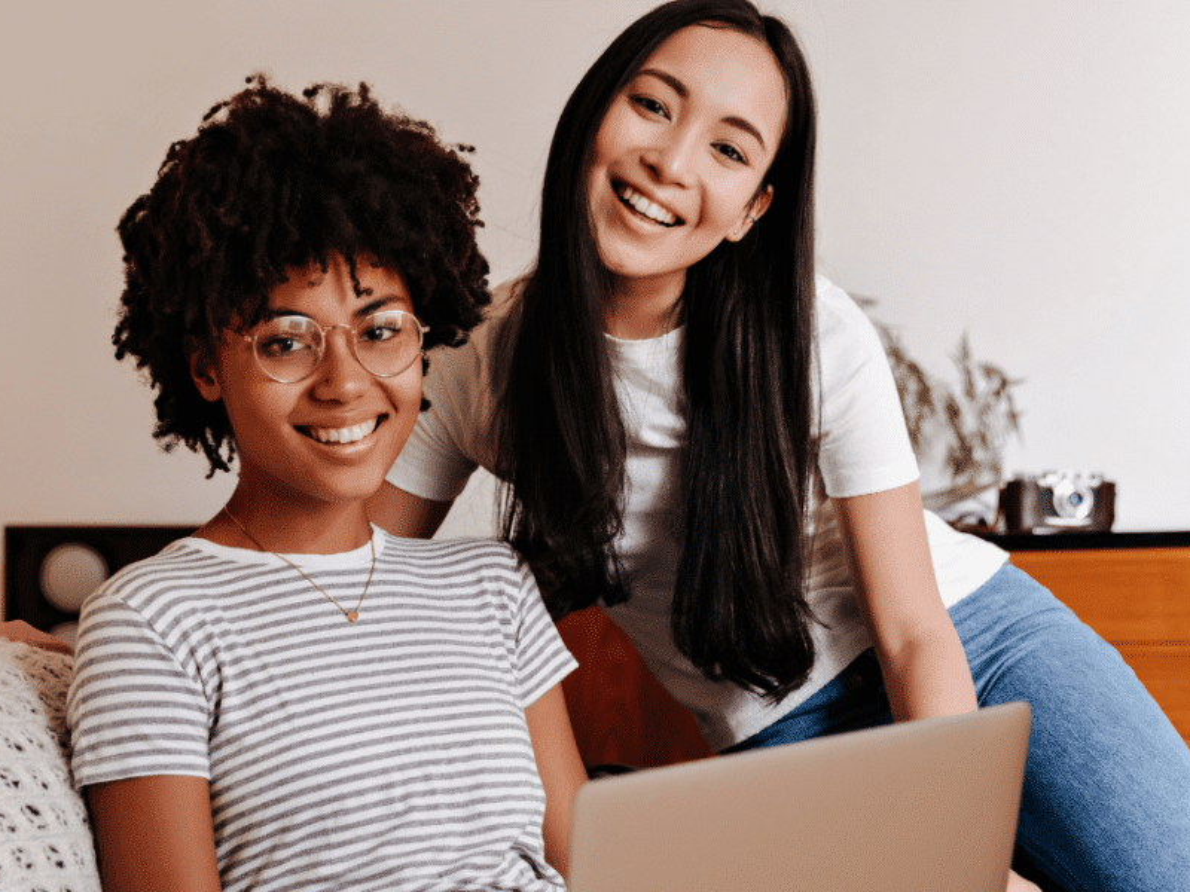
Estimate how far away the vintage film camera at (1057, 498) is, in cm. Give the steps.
Opposite edges: (998, 503), (1114, 502)
Real span ≈ 21.6 cm
Span in pixels = √((1114 - 998)² + (503 - 502)²) = 116 px
Focal length ≈ 1260 px
Depth = focal length · real span / span in pixels = 1260 · 21.6 / 116 = 234.6 cm
